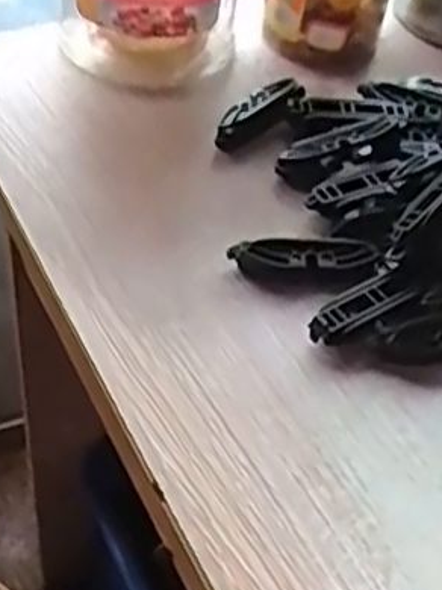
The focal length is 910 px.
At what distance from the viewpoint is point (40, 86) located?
1.980ft

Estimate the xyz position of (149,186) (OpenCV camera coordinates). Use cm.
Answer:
(-4.3, -6.5, 54.7)

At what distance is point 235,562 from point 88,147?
0.29 meters

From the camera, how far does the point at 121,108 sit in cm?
59.6

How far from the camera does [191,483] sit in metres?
0.40

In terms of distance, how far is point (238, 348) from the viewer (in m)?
0.46

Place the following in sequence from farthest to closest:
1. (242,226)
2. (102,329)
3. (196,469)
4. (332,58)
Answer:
(332,58)
(242,226)
(102,329)
(196,469)

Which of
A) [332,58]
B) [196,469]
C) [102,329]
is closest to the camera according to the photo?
[196,469]

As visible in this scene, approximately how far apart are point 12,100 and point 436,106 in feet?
0.89

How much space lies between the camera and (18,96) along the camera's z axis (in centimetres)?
58.7

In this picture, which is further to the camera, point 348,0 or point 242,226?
point 348,0

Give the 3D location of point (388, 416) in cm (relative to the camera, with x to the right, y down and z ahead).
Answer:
(8.0, 5.9, 43.8)

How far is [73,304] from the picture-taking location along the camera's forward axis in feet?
1.53

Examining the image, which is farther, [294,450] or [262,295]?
[262,295]

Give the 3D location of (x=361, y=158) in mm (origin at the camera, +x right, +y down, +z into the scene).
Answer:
(83, -81, 540)

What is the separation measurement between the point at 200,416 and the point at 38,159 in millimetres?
204

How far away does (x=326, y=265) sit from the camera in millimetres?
485

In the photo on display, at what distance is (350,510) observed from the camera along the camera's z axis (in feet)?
1.32

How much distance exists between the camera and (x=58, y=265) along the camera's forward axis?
0.49m

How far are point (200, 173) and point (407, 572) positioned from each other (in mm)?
274

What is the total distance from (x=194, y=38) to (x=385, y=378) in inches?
10.35

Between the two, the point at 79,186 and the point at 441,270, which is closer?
the point at 441,270

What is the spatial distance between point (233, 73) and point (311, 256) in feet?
0.64
